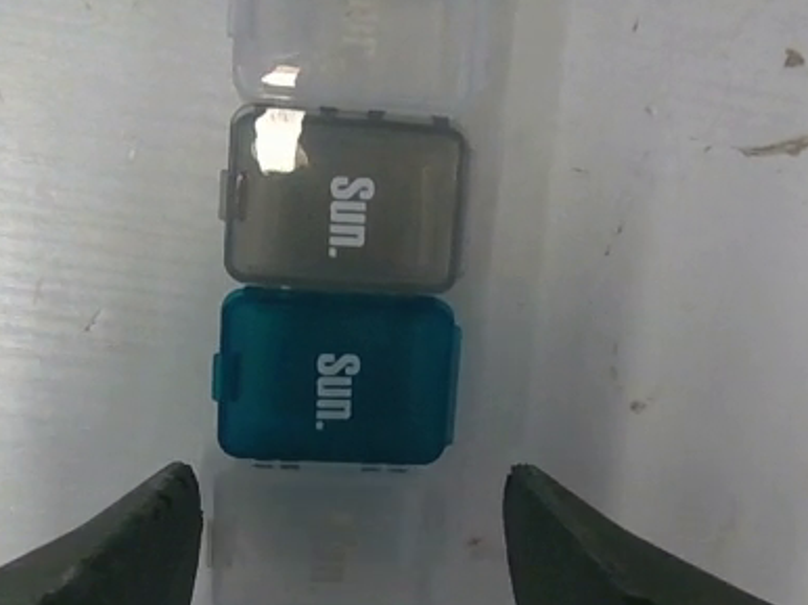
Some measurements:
What's the z-distance of the blue container @ (x=323, y=375) from the camera? Answer: 13 cm
